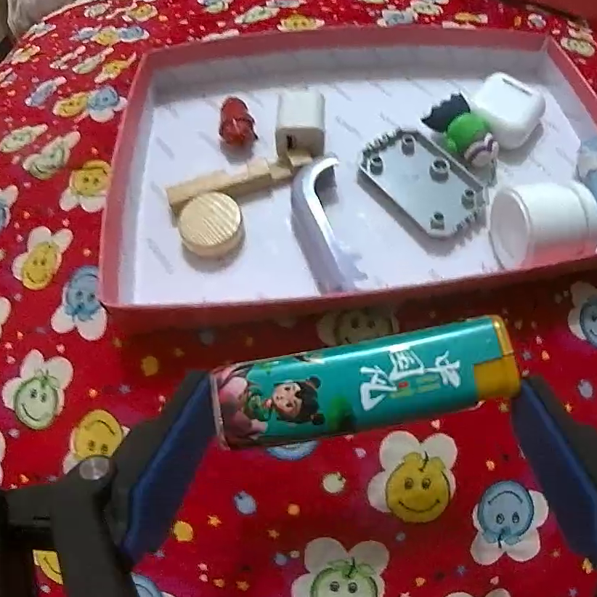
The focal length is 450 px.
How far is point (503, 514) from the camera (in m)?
0.16
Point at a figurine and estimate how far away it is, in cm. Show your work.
Location: (468, 134)
Edge pixels: (437, 105), (493, 162)
Apparent size = sqrt((493 - 437)^2 + (162 - 105)^2) = 80 px
Physical size ≈ 4.4 cm
Depth = focal length * physical size / apparent size = 450 * 4.4 / 80 = 24.8 cm
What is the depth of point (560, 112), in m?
0.28
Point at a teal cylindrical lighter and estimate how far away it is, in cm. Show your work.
Location: (391, 380)
Edge pixels: (357, 343), (373, 428)
Apparent size = sqrt((373 - 357)^2 + (428 - 343)^2) = 86 px
Physical size ≈ 2.2 cm
Depth = focal length * physical size / apparent size = 450 * 2.2 / 86 = 11.5 cm
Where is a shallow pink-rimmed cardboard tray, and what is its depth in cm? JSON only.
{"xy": [379, 78], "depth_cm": 27.2}
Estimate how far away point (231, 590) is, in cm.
13.4
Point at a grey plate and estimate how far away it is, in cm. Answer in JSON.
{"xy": [423, 180], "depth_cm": 22.9}
